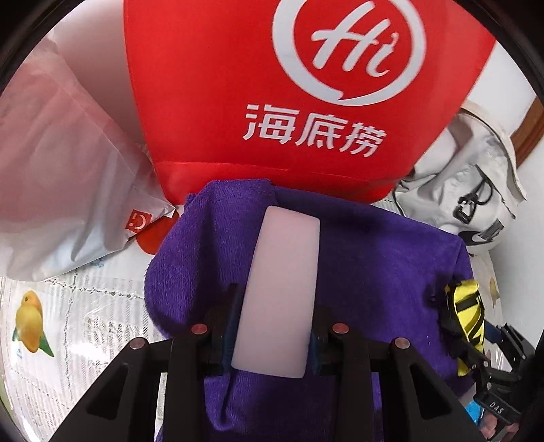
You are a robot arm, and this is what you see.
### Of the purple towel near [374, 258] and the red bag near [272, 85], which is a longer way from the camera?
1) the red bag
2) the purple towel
2) the purple towel

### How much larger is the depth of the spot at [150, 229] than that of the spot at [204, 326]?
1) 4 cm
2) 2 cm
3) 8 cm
3) 8 cm

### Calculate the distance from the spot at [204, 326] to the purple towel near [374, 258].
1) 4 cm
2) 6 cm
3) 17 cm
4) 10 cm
3) 17 cm

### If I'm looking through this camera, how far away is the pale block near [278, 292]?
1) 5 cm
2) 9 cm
2) 9 cm

